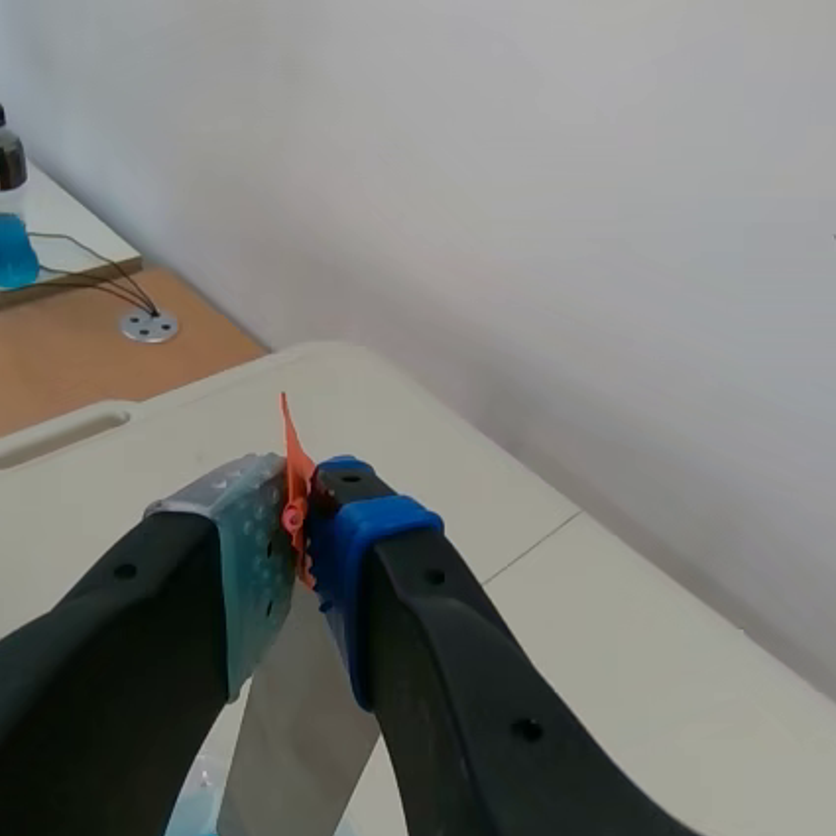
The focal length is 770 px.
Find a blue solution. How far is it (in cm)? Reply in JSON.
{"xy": [8, 260], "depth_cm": 97.8}
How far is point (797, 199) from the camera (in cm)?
51.4
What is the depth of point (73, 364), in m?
0.923
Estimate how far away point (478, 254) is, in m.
0.716
